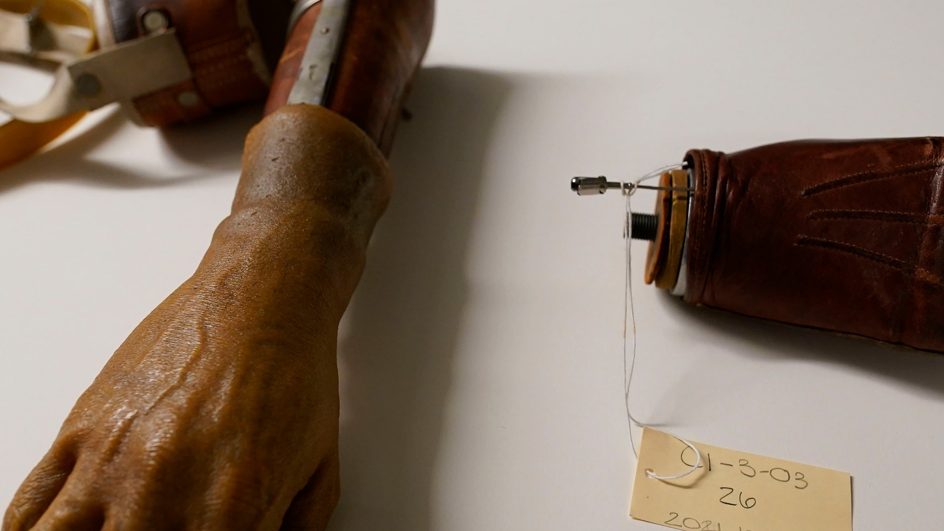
- How far apart are the paper tag at (745, 499) and the prosthetic arm at (227, 377) in real space, point to point?
a: 12.3 centimetres
b: 17.9 centimetres
c: 26.1 centimetres
d: 38.1 centimetres
- b
- The prosthetic arm at (227, 377) vs the brown leather cuff at (369, 30), which is nearer the lens?
a: the prosthetic arm
b: the brown leather cuff
- a
- Along the viewing direction, how far away is the paper tag at (745, 499)?
a: 35.4 centimetres
b: 57.3 centimetres
c: 92.8 centimetres
d: 21.9 centimetres
- a
